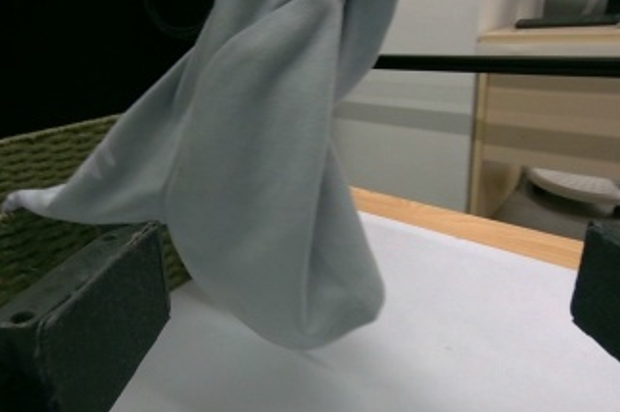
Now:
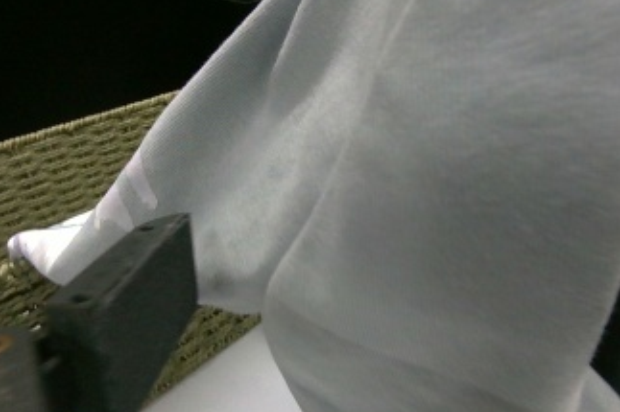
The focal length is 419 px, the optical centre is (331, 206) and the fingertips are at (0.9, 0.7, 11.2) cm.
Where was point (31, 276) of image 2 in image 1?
[17, 224]
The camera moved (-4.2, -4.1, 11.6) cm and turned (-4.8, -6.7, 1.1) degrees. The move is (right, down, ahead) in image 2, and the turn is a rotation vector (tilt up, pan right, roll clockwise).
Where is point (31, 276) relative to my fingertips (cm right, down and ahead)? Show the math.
Match in image 1: (17, 224)
Lens distortion: small
Corrected for the turn = (17, 224) rotated by (4.8, 6.7, -1.1) degrees = (88, 194)
Parallax in y = 194 − 276 = -82 px
Pixels from centre = 194 − 206 = -12 px
Depth = (focal length × move down − pixels from centre × move ahead) / parallax = (419 × (-4.1) − (-12) × 11.6) / (-82) = (-1717.9 − (-139.2)) / (-82) = -1578.7 / (-82) = 19.3 cm
Right of the camera ≈ -14.0 cm
Down from the camera ≈ 3.3 cm
From the fingertips = (right, down, depth) − fingertips = (-14.0, 3.3, 19.3) − (0.9, 0.7, 11.2) = (-14.9, 2.6, 8.1) cm
Is that point where the fingertips would close? no
